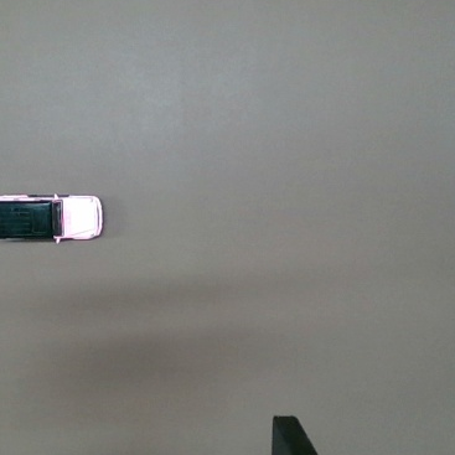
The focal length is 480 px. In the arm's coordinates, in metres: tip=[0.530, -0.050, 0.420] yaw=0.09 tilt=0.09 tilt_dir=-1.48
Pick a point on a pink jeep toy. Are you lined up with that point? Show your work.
Pink jeep toy: at (46, 218)
Going straight down, the gripper lands at: (154, 232)
Offset right in the image ≈ -0.123 m
Offset up in the image ≈ 0.024 m
Image right, in the arm's axes = (cos(yaw), sin(yaw)) = (cos(0.09), sin(0.09)) = (0.996, 0.090)
Image up, in the arm's axes = (-sin(yaw), cos(yaw)) = (-0.090, 0.996)
Move = offset right · image right + offset up · image up = -0.123 · (0.996, 0.090) + 0.024 · (-0.090, 0.996) = (-0.125, 0.013) m
Target = tip + move = (0.530, -0.050) + (-0.125, 0.013) = (0.405, -0.037) m
Length of the move = √((-0.125)² + 0.013²) = 0.126 m
Lined up (within 0.02 m)? 0.126 ≥ 0.02, so no
